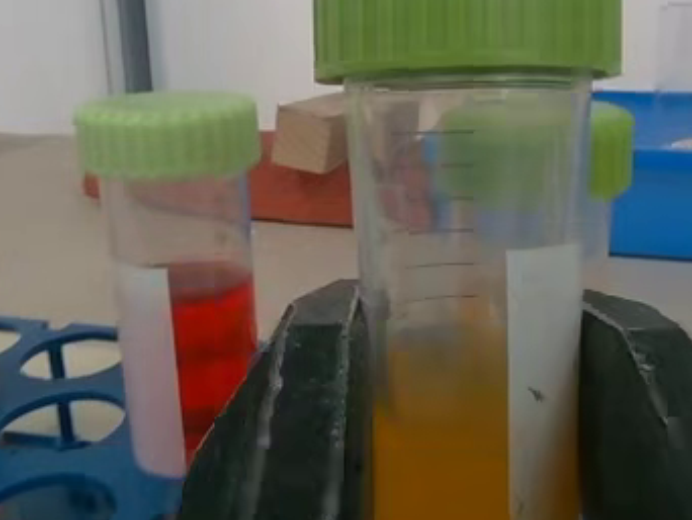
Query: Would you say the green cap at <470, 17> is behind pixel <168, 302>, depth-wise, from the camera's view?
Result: nope
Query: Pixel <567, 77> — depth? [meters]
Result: Depth: 0.075 m.
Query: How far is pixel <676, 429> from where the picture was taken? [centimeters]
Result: Its depth is about 6.3 cm.
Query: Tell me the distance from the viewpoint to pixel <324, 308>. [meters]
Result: Estimated at 0.086 m.
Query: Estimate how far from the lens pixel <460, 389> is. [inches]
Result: The depth is 3.1 in.
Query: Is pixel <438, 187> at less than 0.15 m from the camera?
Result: yep
